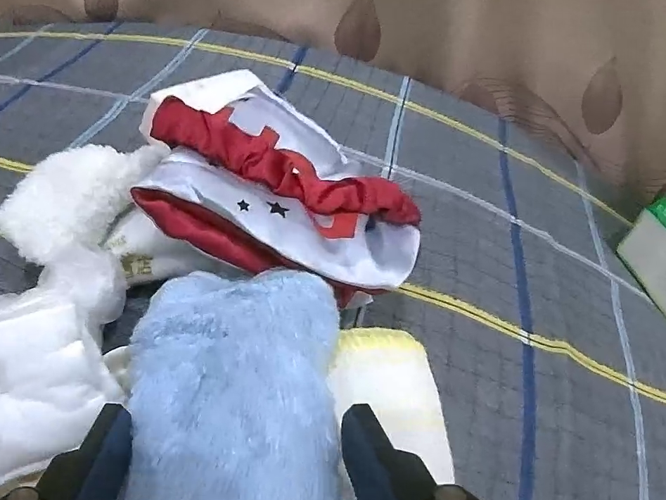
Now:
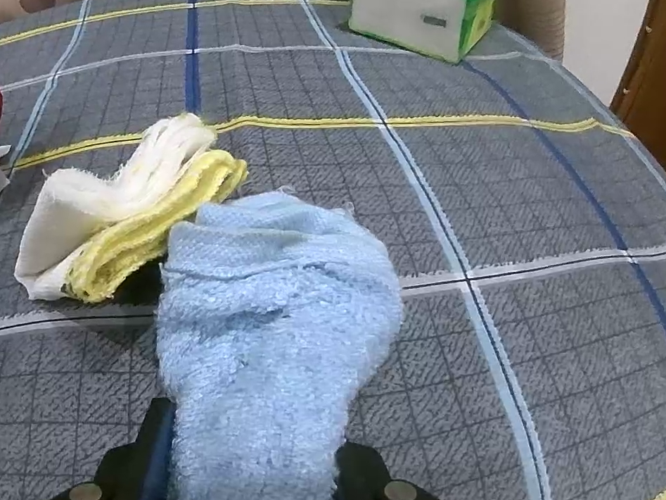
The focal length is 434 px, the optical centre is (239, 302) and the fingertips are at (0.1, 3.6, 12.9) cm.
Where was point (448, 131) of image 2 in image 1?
[662, 407]
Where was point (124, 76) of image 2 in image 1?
[462, 218]
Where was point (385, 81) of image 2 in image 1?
[637, 334]
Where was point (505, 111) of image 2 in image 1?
out of view
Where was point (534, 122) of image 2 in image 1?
out of view
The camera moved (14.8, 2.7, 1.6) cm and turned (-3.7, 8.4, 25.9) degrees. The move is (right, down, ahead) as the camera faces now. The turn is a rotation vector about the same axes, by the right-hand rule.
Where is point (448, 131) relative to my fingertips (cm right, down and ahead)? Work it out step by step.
In image 1: (662, 407)
Lens distortion: too large to triangulate
Depth ~ 21.0 cm
Right of the camera ~ 11.7 cm
Down from the camera ~ -9.6 cm
From the fingertips = (right, down, depth) - fingertips = (11.7, -9.6, 21.0) - (0.1, 3.6, 12.9) = (11.6, -13.2, 8.1) cm
Between the fingers? no
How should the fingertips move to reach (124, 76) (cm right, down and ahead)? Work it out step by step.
In image 1: (462, 218)
Lens distortion: too large to triangulate
Depth ~ 26.0 cm
Right of the camera ~ -7.9 cm
Down from the camera ~ -15.4 cm
From the fingertips = (right, down, depth) - fingertips = (-7.9, -15.4, 26.0) - (0.1, 3.6, 12.9) = (-8.0, -19.0, 13.1) cm
Between the fingers? no
